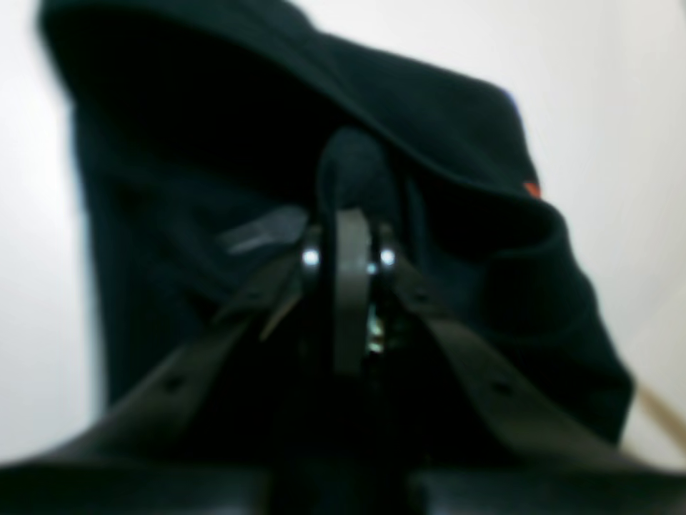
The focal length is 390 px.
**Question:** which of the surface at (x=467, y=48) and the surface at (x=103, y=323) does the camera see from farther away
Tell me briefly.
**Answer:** The surface at (x=467, y=48) is the farther one.

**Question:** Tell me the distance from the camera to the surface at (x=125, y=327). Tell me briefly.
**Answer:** 14.1 cm.

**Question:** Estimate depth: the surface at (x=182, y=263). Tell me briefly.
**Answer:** 14.8 cm.

